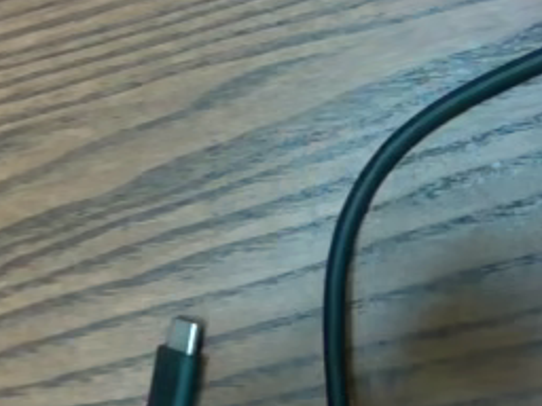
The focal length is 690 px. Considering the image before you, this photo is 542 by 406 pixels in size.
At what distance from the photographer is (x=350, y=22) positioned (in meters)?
0.160

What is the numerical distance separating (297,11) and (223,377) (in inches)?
3.41

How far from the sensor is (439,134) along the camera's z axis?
0.502ft

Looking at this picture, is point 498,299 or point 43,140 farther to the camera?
point 43,140

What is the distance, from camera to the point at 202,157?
0.164 m

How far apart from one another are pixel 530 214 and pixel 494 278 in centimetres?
1.5

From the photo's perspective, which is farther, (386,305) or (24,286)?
(24,286)

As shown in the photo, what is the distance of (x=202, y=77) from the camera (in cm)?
16.6

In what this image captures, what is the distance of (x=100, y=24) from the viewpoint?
174 mm

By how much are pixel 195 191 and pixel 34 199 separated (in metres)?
0.044

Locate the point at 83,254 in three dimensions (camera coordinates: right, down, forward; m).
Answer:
(-0.047, 0.013, 0.168)

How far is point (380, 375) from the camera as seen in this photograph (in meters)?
0.150

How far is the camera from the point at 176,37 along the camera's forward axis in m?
0.169

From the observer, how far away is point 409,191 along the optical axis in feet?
0.502

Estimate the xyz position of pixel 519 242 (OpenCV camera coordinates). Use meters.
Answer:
(0.051, 0.008, 0.147)

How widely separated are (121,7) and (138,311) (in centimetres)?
7.7

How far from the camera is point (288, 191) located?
6.25 inches

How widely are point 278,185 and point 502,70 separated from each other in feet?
0.173

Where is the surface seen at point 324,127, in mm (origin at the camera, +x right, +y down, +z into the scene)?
(12, -17, 158)

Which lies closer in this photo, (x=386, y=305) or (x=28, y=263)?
(x=386, y=305)

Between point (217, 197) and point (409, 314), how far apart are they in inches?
2.00
